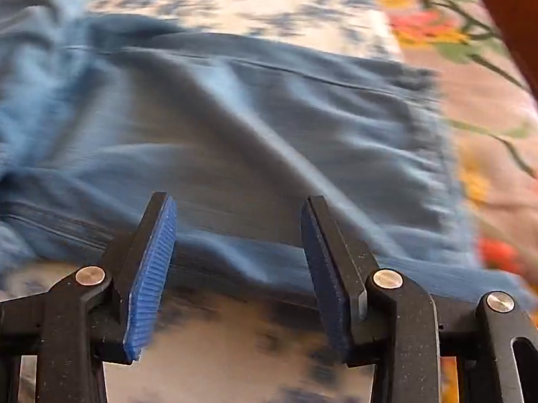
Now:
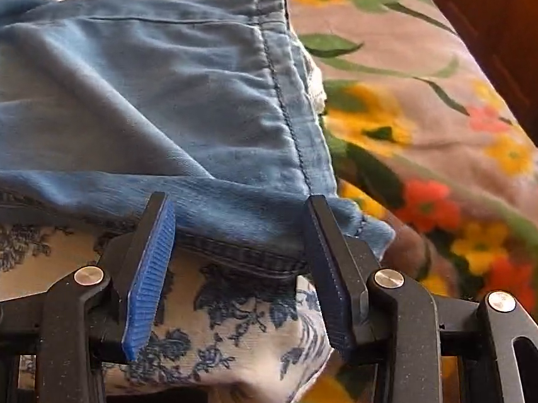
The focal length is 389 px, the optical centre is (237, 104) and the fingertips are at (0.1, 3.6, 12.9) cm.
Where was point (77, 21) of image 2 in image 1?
[226, 61]
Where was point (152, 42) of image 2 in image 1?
[312, 102]
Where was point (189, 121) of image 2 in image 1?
[359, 195]
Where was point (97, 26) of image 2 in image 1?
[249, 72]
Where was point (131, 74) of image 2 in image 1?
[294, 135]
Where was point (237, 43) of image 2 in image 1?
[397, 118]
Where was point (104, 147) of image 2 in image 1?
[277, 213]
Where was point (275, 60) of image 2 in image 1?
[432, 141]
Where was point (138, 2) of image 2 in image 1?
[289, 51]
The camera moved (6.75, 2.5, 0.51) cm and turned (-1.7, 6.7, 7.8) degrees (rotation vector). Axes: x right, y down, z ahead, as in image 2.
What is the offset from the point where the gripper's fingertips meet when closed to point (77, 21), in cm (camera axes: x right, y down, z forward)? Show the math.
In image 1: (226, 61)
Lens distortion: too large to triangulate
Estimated depth ≈ 24.7 cm
Right of the camera ≈ -11.0 cm
Down from the camera ≈ -5.8 cm
From the fingertips = (right, down, depth) - fingertips = (-11.0, -5.8, 24.7) - (0.1, 3.6, 12.9) = (-11.1, -9.4, 11.8) cm
If I closed now, would that point be between the fingertips? no
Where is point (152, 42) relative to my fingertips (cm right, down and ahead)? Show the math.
In image 1: (312, 102)
Lens distortion: small
Without the rotation = (312, 102) rotated by (1.7, -6.7, -7.8) degrees = (264, 84)
Disparity in x = 264 - 152 = 112 px
Pixels from centre = 264 - 237 = 27 px
Depth = (focal length · move right - pixels from centre · move ahead) / disparity = (389 · 6.75 - 27 · 0.51) / 112 = (2625.75 - 13.77) / 112 = 2611.98 / 112 = 23.3 cm
Right of the camera ≈ -5.3 cm
Down from the camera ≈ -3.9 cm
From the fingertips = (right, down, depth) - fingertips = (-5.3, -3.9, 23.3) - (0.1, 3.6, 12.9) = (-5.4, -7.5, 10.4) cm
If I closed now, would that point be between the fingertips? no
